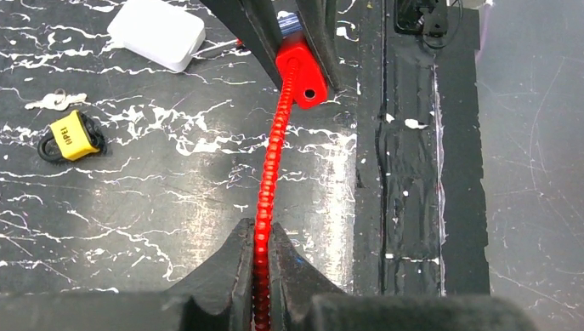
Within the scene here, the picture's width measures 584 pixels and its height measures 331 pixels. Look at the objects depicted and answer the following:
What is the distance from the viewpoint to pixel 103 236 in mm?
391

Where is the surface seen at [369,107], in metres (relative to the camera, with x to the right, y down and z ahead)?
(0.097, -0.072, 0.476)

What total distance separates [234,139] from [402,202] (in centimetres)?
21.3

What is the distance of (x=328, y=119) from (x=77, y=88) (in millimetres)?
312

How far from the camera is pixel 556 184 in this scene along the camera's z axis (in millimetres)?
467

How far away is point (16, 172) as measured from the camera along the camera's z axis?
401 mm

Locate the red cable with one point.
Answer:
(274, 155)

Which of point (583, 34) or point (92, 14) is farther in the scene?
point (583, 34)

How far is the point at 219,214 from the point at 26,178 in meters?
0.228

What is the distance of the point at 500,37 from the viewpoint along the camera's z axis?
1.715 ft

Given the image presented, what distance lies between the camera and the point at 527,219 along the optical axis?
44.9 cm

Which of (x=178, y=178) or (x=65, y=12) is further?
(x=65, y=12)

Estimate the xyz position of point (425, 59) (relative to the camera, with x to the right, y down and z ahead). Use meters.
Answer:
(0.174, -0.139, 0.502)

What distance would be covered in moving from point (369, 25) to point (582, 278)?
398mm

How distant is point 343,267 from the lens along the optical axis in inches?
16.16

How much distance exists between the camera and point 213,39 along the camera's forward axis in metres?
0.478

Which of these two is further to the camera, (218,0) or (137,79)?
(137,79)

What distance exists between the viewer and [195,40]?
17.78 inches
